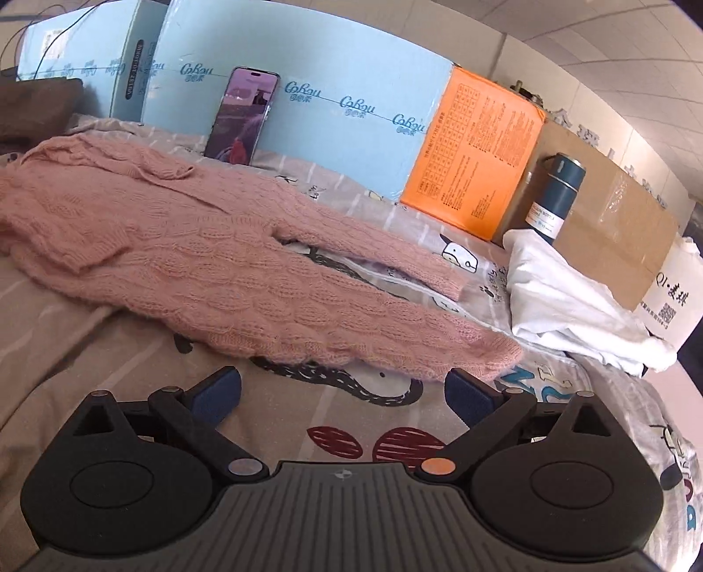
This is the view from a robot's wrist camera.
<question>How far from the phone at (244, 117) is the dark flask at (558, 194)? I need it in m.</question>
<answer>0.512</answer>
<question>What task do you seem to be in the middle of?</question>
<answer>Probably folding or handling clothes</answer>
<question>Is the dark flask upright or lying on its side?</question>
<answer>Roughly upright, tilted in view</answer>
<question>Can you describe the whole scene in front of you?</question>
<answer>A pink knitted sweater lies spread out on a printed sheet in front of your open gripper. Behind it are light blue boxes, a phone propped upright, an orange panel and a brown cardboard box. A dark flask, a bundled white cloth and a white bag with printed writing are on the right.</answer>
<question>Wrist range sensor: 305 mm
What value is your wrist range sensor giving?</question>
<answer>My wrist range sensor reads 305 mm.</answer>
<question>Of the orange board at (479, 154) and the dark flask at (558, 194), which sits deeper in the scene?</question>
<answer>orange board</answer>
